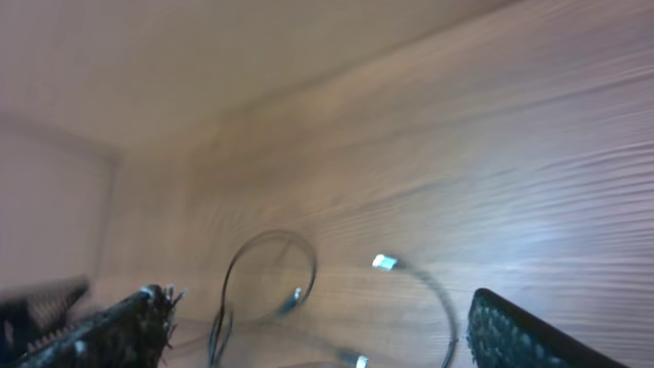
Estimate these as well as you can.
What's the distance from my viewpoint to the spot at (343, 139) (cm)? 60.3
What's the distance from my viewpoint to the spot at (591, 316) (cm)? 36.1
What's the distance from my viewpoint to the spot at (136, 307) (cm)? 7.8
What's the distance from my viewpoint to the spot at (267, 227) (cm)? 65.1
What's the distance from my viewpoint to the spot at (518, 17) (cm)? 48.4
What's the distance from my viewpoint to the spot at (342, 236) (cm)? 55.5
How much distance separates the camera from the spot at (534, 210) (cm)? 41.4
Kindly provide the distance between the spot at (267, 227) and the spot at (534, 210). I need it in cm. 44.8
